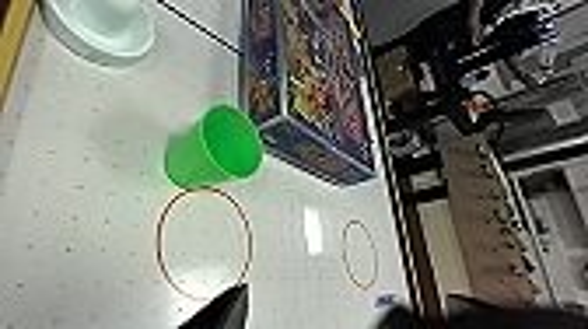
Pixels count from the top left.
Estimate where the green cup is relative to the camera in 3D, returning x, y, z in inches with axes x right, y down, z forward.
[-3.3, -0.6, 14.5]
